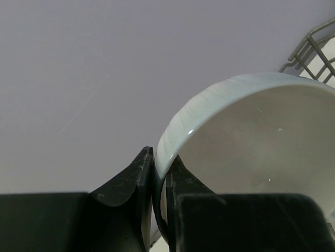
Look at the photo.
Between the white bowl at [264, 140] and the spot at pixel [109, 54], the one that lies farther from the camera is the spot at pixel [109, 54].
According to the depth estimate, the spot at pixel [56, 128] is 14.9 in from the camera.
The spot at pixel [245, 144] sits 6.1 in from the camera.
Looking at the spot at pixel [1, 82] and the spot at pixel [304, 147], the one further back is the spot at pixel [1, 82].
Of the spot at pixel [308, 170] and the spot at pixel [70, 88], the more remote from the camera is the spot at pixel [70, 88].
